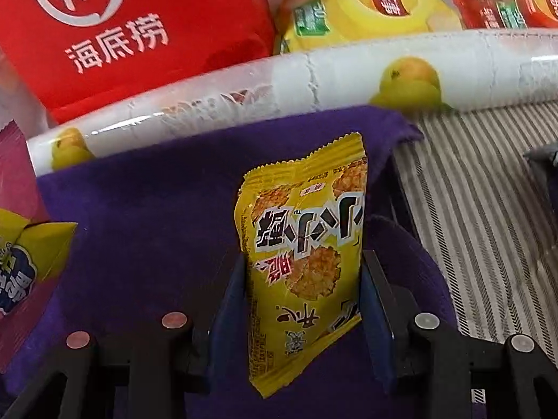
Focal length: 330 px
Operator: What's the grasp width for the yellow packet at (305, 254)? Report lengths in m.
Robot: 0.037
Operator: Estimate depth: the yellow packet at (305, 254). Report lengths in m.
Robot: 0.102
